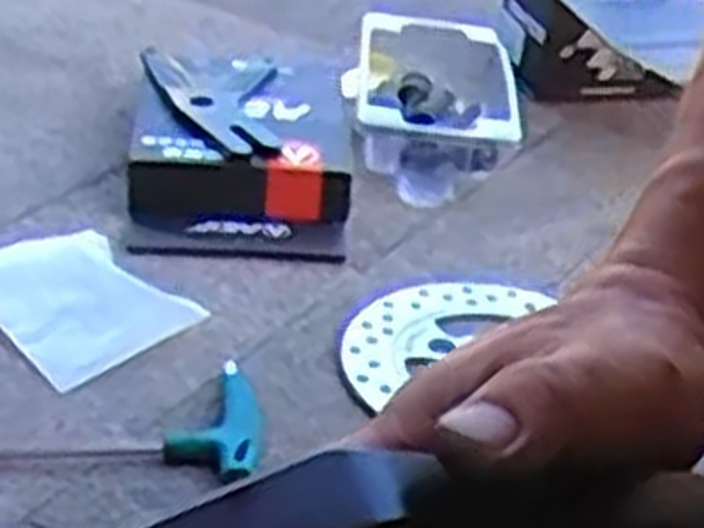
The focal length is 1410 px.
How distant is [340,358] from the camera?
30.30 inches

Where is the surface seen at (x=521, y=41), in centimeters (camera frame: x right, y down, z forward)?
(13.2, -17.2, 110.5)

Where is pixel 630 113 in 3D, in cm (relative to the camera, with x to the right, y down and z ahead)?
(20.9, -11.2, 106.6)

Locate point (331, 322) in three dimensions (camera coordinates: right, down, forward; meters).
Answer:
(-0.012, 0.034, 0.807)

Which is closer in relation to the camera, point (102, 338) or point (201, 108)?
point (102, 338)

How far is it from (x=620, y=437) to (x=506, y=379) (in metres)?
0.033

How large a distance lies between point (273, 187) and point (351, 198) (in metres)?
0.052

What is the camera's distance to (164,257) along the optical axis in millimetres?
831

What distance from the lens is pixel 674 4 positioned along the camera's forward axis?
1.068 metres

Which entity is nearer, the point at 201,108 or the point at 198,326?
the point at 198,326

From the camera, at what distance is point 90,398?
2.358 ft

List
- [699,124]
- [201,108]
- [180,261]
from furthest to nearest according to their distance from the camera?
[201,108], [180,261], [699,124]

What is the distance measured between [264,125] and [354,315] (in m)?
0.171

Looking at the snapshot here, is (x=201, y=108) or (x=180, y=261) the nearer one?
(x=180, y=261)

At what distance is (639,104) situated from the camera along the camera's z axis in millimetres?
1072

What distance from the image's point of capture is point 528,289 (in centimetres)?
85.4

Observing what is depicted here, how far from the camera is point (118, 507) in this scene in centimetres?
64.8

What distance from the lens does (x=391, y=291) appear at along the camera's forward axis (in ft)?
2.732

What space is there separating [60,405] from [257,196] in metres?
0.224

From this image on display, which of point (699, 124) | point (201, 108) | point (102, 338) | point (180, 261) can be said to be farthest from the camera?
point (201, 108)

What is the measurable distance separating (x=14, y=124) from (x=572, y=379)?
727mm

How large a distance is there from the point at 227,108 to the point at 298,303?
170mm

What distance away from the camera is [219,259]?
0.839m
